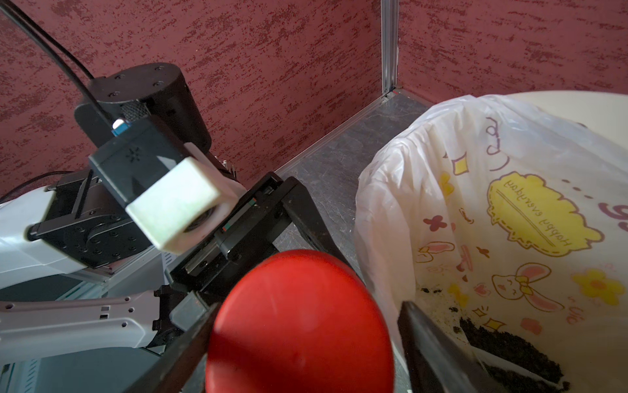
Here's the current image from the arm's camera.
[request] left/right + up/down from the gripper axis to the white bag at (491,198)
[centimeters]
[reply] 20.0 to the right / 2.7 down
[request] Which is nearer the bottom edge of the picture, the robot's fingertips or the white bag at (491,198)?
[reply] The robot's fingertips.
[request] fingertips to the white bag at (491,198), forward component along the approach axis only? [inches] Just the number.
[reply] 6.1
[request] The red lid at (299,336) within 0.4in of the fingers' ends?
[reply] No.
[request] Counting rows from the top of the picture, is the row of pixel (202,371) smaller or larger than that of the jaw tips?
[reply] Larger.
